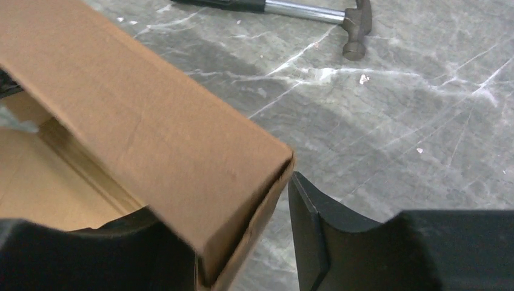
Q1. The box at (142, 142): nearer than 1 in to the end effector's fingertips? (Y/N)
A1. N

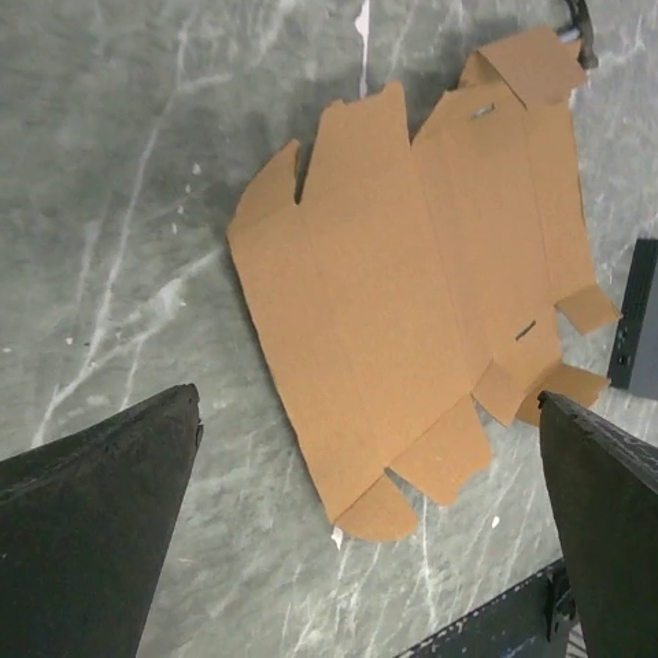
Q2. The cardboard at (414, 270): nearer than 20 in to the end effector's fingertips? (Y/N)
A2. Y

